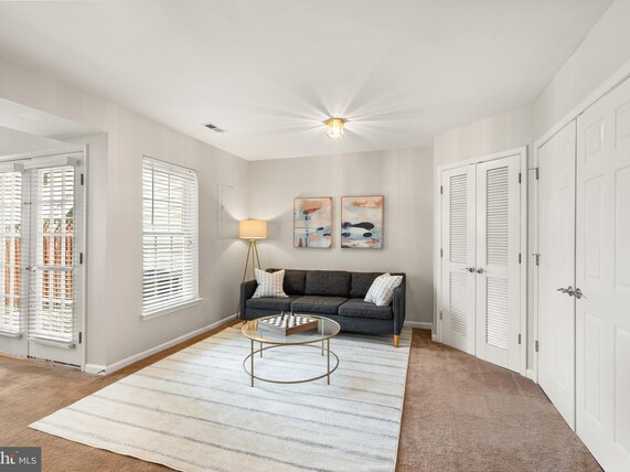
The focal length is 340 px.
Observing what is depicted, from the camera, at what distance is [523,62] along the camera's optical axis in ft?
8.18

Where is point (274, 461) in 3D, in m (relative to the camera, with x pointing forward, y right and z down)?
(1.98, -0.24, 1.32)

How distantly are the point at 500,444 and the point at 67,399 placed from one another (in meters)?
3.23

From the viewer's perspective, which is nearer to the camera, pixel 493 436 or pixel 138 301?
pixel 493 436

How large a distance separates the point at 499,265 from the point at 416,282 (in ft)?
5.11

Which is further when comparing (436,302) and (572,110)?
(436,302)

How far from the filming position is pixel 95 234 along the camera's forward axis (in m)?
3.31

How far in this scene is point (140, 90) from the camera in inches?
119

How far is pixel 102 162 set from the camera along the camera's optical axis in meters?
3.32

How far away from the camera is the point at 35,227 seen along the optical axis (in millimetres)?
3618

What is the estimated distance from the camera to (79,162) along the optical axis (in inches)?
134

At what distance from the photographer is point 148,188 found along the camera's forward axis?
383 cm

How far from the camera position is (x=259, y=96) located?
10.2 ft

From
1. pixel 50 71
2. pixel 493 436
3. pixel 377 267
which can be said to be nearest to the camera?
pixel 493 436

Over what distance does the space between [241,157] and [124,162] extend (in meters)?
2.28

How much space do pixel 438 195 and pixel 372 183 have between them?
1182 millimetres

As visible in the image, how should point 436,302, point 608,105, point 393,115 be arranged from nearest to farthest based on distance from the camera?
point 608,105
point 393,115
point 436,302

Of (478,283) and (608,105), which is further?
(478,283)

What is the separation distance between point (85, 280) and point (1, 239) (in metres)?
1.44

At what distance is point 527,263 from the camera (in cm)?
320

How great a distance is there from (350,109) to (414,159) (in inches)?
74.9

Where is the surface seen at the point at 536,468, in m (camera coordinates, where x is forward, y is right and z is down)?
(1.92, 1.27, 1.33)

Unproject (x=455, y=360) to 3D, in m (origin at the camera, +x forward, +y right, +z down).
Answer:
(3.64, 1.52, 1.34)
